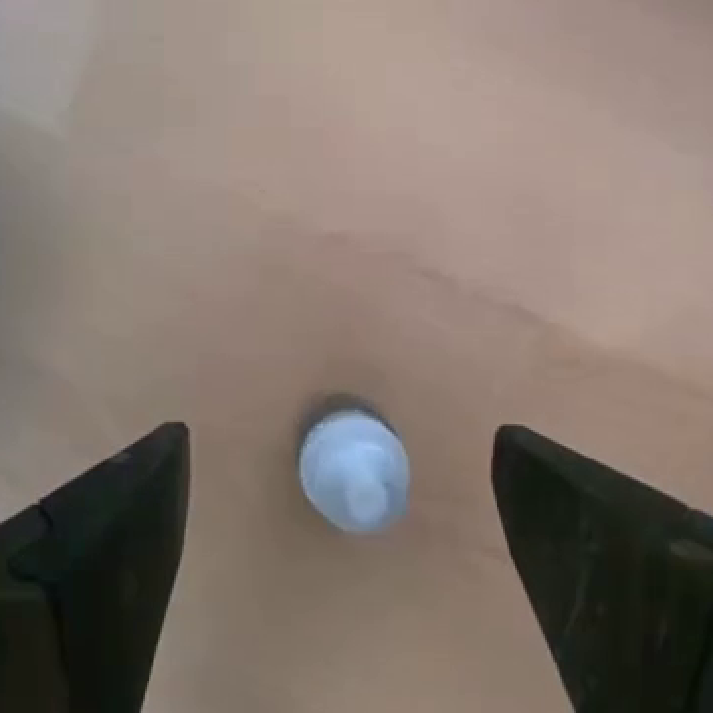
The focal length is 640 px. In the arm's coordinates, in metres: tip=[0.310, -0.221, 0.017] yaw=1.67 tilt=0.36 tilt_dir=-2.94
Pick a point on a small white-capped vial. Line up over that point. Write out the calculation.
Small white-capped vial: at (353, 470)
Where the gripper would land: (353, 464)
Error right in the image ≈ 0.000 m
Error up in the image ≈ -0.001 m
Image right, in the arm's axes = (cos(yaw), sin(yaw)) = (cos(1.67), sin(1.67)) = (-0.099, 0.995)
Image up, in the arm's axes = (-sin(yaw), cos(yaw)) = (-0.995, -0.099)
Move = error right × image right + error up × image up = 0.000 × (-0.099, 0.995) + (-0.001) × (-0.995, -0.099) = (0.001, 0.000) m
Target = tip + move = (0.310, -0.221) + (0.001, 0.000) = (0.311, -0.221) m
Distance to move = √(0.001² + 0.000²) = 0.001 m
Lined up to begin with (within 0.02 m)? 0.001 < 0.02, so yes
